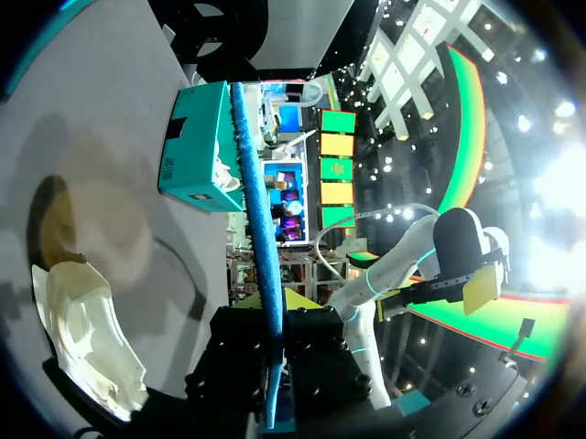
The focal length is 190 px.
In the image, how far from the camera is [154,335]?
28.3 centimetres

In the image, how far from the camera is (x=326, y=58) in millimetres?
1418

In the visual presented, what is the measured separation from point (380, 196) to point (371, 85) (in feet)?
14.357

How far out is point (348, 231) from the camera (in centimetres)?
711.2

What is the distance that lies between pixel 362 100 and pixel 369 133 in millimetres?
1530

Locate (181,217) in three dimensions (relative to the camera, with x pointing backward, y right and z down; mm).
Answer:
(-489, -294, -5)

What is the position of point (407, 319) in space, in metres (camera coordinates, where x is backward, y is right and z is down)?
(-4.248, 3.514, 2.920)

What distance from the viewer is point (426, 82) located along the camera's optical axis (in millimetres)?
3226

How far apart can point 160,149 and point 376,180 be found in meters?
6.892

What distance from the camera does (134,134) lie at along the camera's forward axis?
0.258 m

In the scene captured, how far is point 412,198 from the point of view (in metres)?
4.587

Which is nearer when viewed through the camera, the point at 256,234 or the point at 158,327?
the point at 256,234

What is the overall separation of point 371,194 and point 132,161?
7.146m

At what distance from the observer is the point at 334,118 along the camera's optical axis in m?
6.388

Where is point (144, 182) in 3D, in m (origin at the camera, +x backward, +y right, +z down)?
(-0.314, -0.291, -0.075)

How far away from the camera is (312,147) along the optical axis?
712.5 centimetres

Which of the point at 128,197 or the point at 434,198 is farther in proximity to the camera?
the point at 434,198

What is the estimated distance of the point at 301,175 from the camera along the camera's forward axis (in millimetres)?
7154

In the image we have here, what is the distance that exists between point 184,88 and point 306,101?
5.699 metres

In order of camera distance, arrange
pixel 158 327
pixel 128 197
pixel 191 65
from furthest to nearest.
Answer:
pixel 191 65
pixel 158 327
pixel 128 197

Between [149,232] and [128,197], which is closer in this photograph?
[128,197]

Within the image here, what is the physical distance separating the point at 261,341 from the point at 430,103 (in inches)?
232.03

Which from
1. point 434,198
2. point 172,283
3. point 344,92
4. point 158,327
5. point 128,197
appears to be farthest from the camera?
point 344,92
